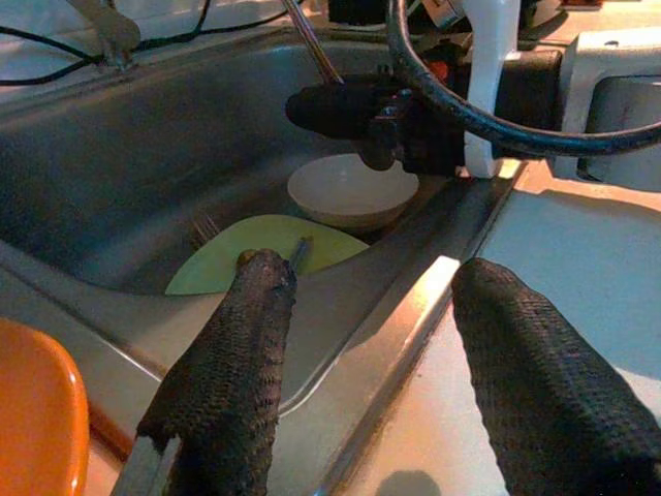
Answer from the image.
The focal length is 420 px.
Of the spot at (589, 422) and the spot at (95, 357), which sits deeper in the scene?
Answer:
the spot at (95, 357)
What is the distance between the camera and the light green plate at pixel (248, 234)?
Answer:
465 mm
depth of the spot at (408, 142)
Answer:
213 mm
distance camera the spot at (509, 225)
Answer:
203 mm
